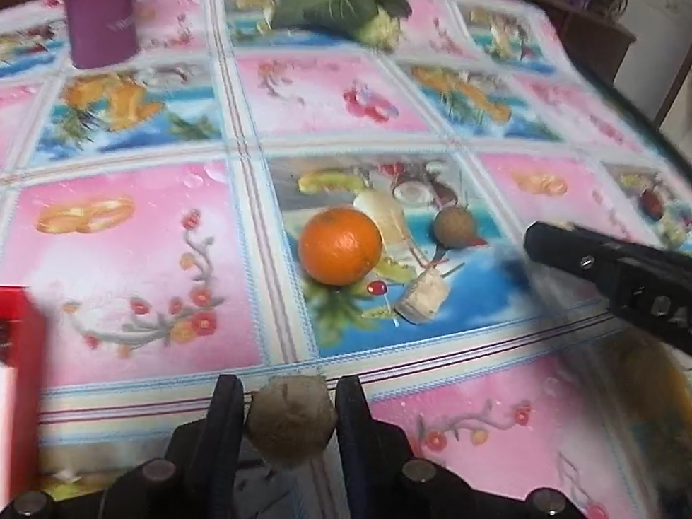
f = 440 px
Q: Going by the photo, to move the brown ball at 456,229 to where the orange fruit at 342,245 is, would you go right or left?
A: left
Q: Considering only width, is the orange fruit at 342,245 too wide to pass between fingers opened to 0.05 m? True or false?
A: False.
